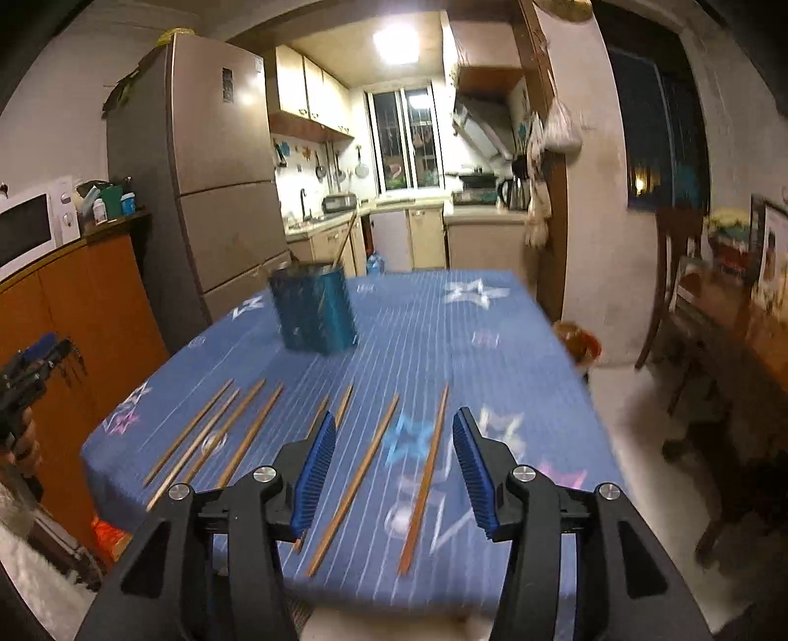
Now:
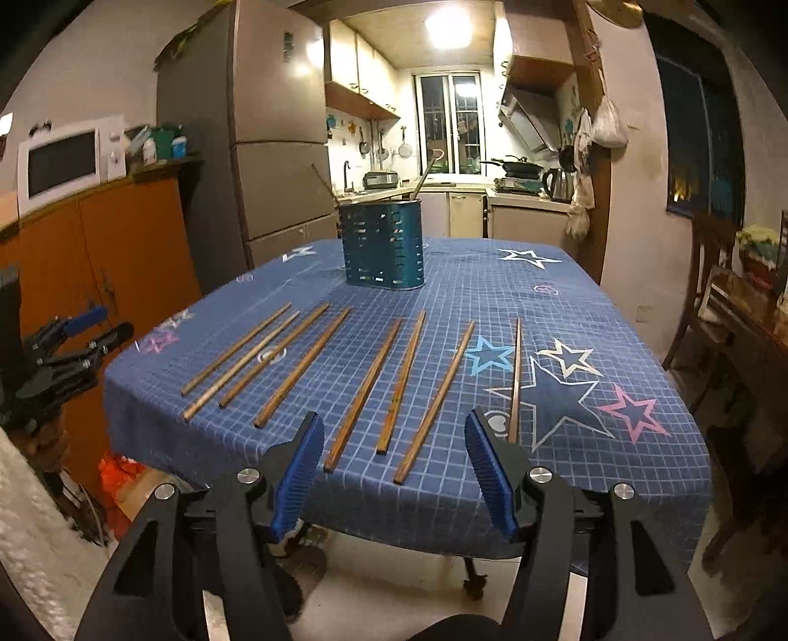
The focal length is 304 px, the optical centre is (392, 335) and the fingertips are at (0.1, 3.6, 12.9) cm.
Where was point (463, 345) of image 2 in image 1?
[382, 430]
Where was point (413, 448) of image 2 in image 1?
[320, 551]
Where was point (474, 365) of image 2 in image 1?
[389, 454]
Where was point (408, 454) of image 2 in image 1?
[316, 556]
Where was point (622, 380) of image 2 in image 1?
[550, 453]
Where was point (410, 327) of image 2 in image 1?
[335, 407]
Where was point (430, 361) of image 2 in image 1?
[347, 451]
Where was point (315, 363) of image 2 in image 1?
[249, 453]
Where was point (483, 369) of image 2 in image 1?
[398, 459]
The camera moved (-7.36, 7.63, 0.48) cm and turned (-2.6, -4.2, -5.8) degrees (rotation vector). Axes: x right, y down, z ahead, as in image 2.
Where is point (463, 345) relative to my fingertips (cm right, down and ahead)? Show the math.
Same point in image 1: (382, 430)
Lens distortion: small
Corrected for the turn = (382, 430) rotated by (2.6, 4.2, 5.8) degrees = (396, 415)
Shift in y = 415 - 345 = 70 px
Pixels from centre = 415 - 335 = 80 px
Depth = (focal length · move down - pixels from centre · move ahead) / shift = (304 · 7.63 - 80 · 0.48) / 70 = (2319.52 - 38.4) / 70 = 2281.12 / 70 = 32.6 cm
Right of the camera ≈ 7.8 cm
Down from the camera ≈ 1.0 cm
Offset = (right, down, depth) - fingertips = (7.8, 1.0, 32.6) - (0.1, 3.6, 12.9) = (7.7, -2.6, 19.7) cm
Between the fingers? no
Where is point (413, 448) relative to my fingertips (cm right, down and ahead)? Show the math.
Same point in image 1: (320, 551)
Lens distortion: too large to triangulate
Depth ≈ 20.1 cm
Right of the camera ≈ 1.5 cm
Down from the camera ≈ 7.8 cm
Offset = (right, down, depth) - fingertips = (1.5, 7.8, 20.1) - (0.1, 3.6, 12.9) = (1.4, 4.2, 7.2) cm
Between the fingers? no
